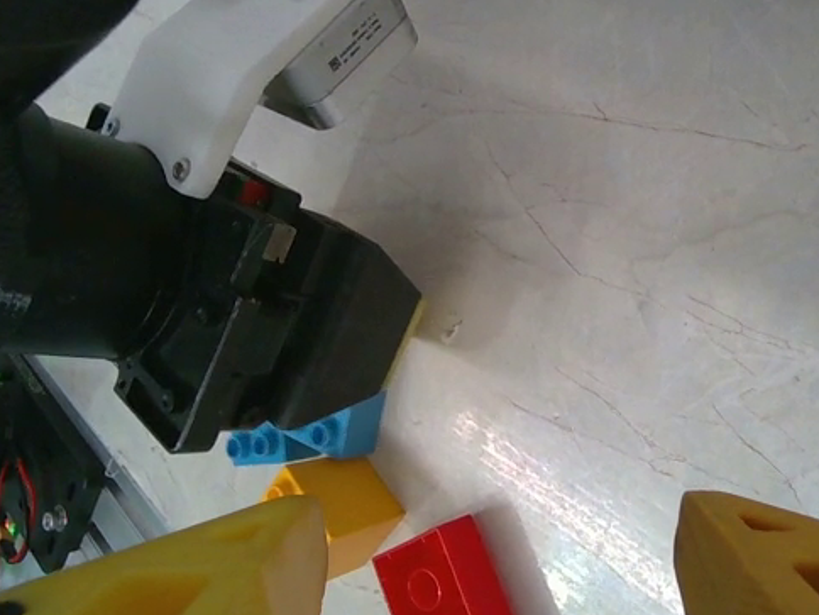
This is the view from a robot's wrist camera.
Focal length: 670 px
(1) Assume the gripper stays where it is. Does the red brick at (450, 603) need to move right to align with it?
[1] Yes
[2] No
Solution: 1
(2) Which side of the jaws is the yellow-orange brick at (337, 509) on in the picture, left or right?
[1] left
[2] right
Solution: 1
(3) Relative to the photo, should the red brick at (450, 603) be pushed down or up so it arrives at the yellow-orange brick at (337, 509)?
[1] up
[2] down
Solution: 1
